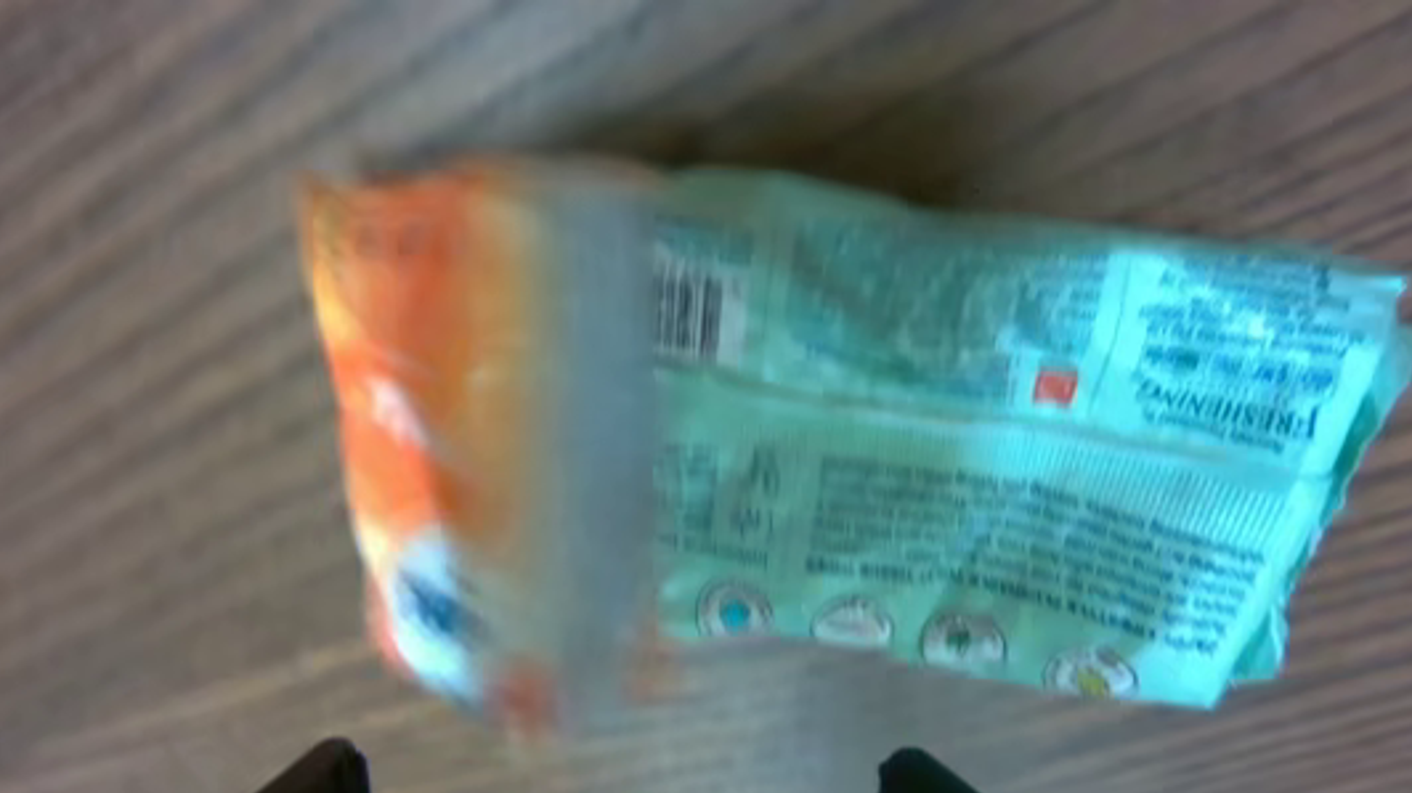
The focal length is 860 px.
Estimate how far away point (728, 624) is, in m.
0.138
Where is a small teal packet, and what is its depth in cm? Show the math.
Pixel: (1020, 420)
Edge pixels: (662, 395), (1340, 493)
Span in the image = sqrt((1340 - 662)**2 + (493 - 395)**2) = 685 px
Real span ~ 8.9 cm
Distance from the camera = focal length * real span / span in the image = 860 * 8.9 / 685 = 11.2 cm
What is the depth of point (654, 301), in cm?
11.6
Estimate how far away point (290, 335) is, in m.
0.148
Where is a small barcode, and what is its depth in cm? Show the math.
Pixel: (691, 290)
Edge pixels: (683, 357), (693, 270)
Span in the image = sqrt((693 - 683)**2 + (357 - 270)**2) = 88 px
Real span ~ 1.2 cm
Distance from the camera = focal length * real span / span in the image = 860 * 1.2 / 88 = 11.7 cm
